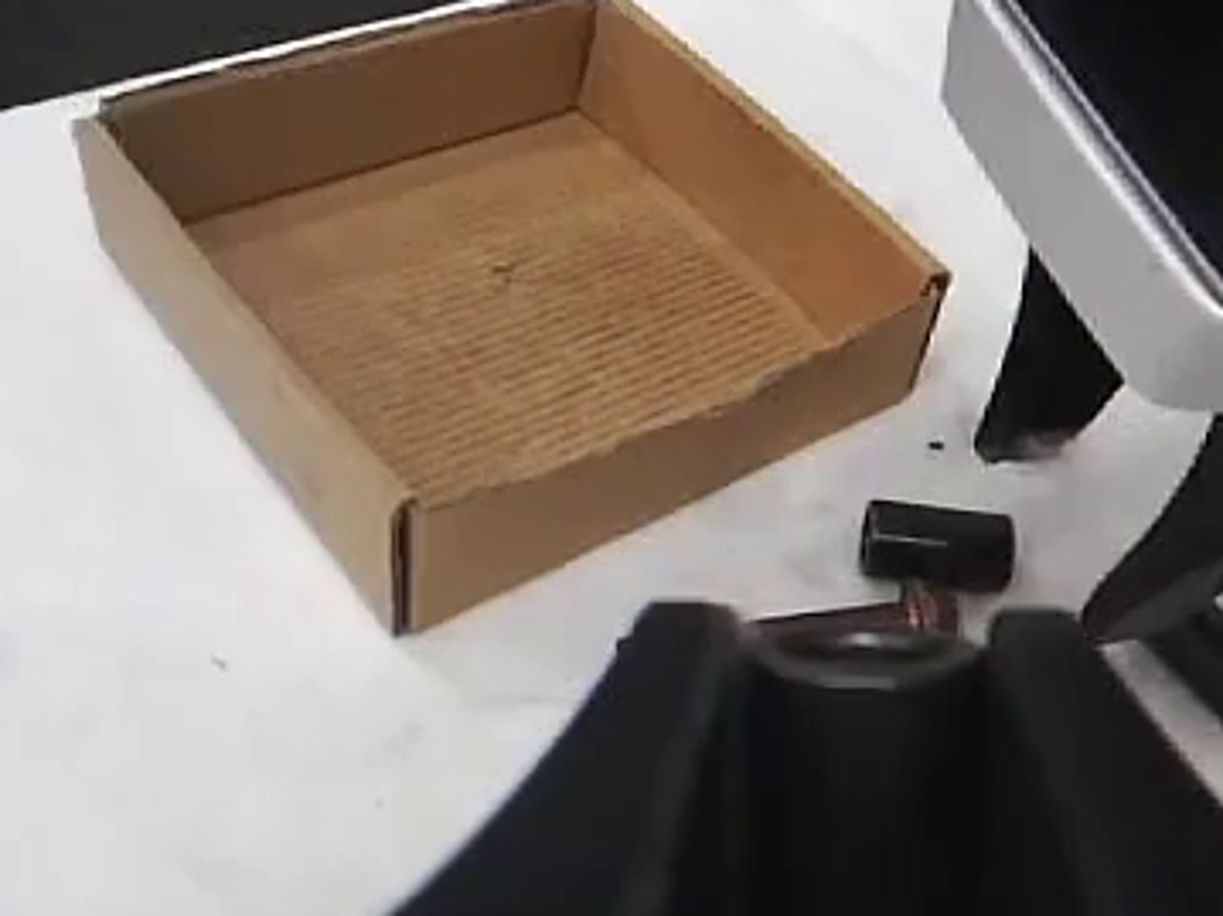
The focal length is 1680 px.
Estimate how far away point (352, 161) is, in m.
0.462
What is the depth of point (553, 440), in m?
0.394
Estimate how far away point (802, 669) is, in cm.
10.7
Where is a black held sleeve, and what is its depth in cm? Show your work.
Location: (846, 893)
Edge pixels: (745, 887), (979, 897)
Size in pixels = √((979 − 745)² + (897 − 887)²) = 234 px
Actual size ≈ 1.5 cm
Distance from the camera = focal length × actual size / size in pixels = 1680 × 1.5 / 234 = 10.8 cm
